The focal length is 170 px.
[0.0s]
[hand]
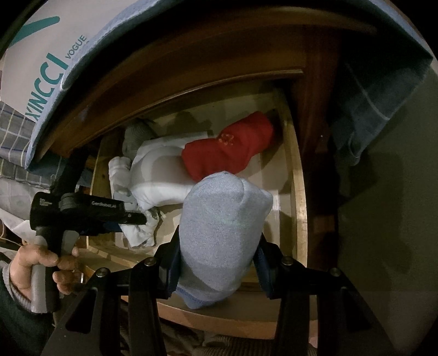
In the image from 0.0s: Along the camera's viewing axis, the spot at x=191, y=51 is 9 centimeters out.
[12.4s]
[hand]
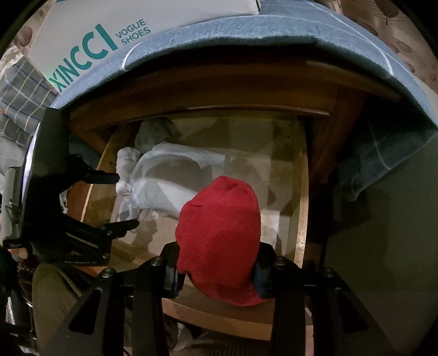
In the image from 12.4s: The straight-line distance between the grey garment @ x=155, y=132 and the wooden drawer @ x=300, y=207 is 29 centimeters.
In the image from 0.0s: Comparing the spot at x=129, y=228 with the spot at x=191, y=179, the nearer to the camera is the spot at x=191, y=179.
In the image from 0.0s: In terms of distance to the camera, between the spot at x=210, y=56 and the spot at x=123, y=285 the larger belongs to the spot at x=210, y=56.
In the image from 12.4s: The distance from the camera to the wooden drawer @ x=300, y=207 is 17 centimeters.
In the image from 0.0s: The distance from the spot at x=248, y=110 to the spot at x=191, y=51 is 20 centimeters.
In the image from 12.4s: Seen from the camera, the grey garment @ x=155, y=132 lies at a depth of 31 centimeters.
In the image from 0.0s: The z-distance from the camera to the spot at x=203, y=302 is 10 centimeters.
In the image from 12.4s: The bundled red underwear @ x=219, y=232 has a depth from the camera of 8 centimeters.
